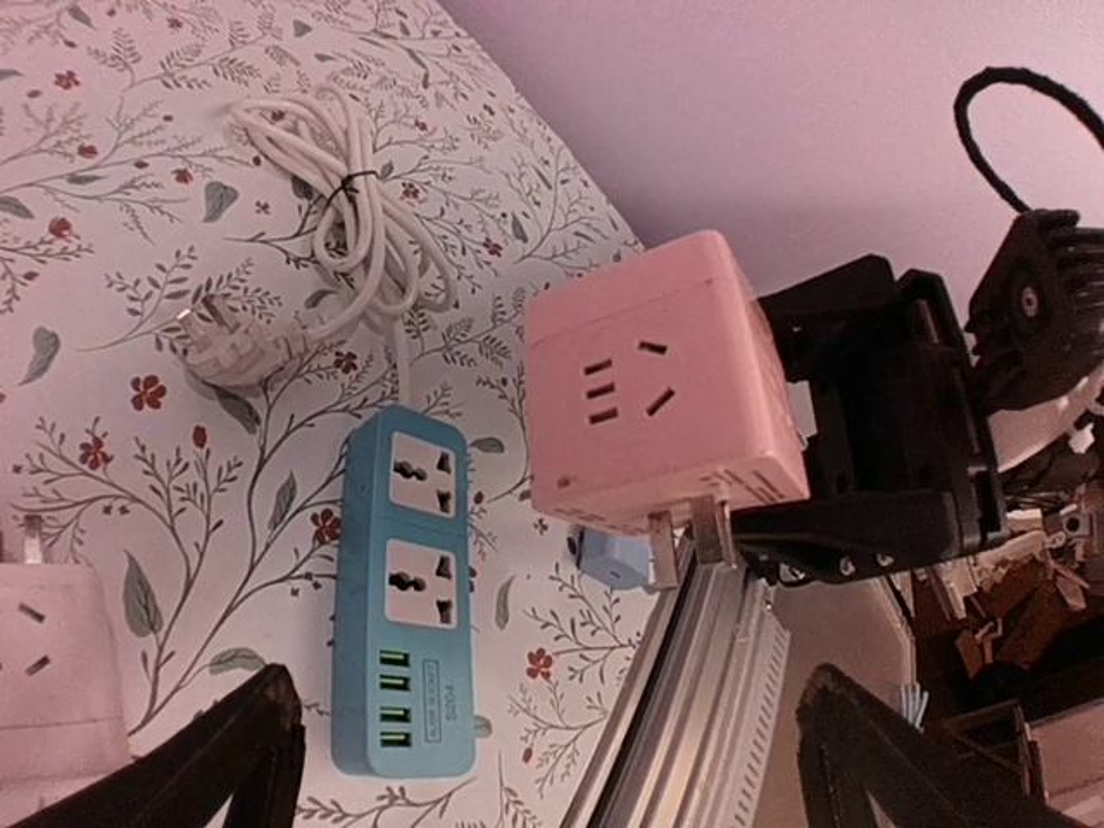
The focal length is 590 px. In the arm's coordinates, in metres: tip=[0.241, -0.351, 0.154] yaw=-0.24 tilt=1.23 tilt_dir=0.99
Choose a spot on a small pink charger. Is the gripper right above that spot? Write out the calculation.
Small pink charger: at (661, 418)
Spot straight below the gripper: (265, 726)
Error right in the picture ~ 0.013 m
Error up in the picture ~ 0.059 m
Picture right, in the arm's axes = (cos(yaw), sin(yaw)) = (cos(-0.24), sin(-0.24)) = (0.971, -0.238)
Picture up, in the arm's axes = (-sin(yaw), cos(yaw)) = (0.238, 0.971)
Move = error right * picture right + error up * picture up = 0.013 * (0.971, -0.238) + 0.059 * (0.238, 0.971) = (0.027, 0.054) m
Target = tip + move = (0.241, -0.351) + (0.027, 0.054) = (0.268, -0.297) m
Length of the move = sqrt(0.027**2 + 0.054**2) = 0.060 m
Lined up (within 0.02 m)? 0.060 >= 0.02, so no
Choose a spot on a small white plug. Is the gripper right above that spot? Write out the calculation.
Small white plug: at (232, 354)
Spot straight below the gripper: (265, 726)
Error right in the picture ~ -0.058 m
Error up in the picture ~ 0.130 m
Picture right, in the arm's axes = (cos(yaw), sin(yaw)) = (cos(-0.24), sin(-0.24)) = (0.971, -0.238)
Picture up, in the arm's axes = (-sin(yaw), cos(yaw)) = (0.238, 0.971)
Move = error right * picture right + error up * picture up = -0.058 * (0.971, -0.238) + 0.130 * (0.238, 0.971) = (-0.025, 0.140) m
Target = tip + move = (0.241, -0.351) + (-0.025, 0.140) = (0.216, -0.211) m
Length of the move = sqrt((-0.025)**2 + 0.140**2) = 0.142 m
Lined up (within 0.02 m)? 0.142 >= 0.02, so no
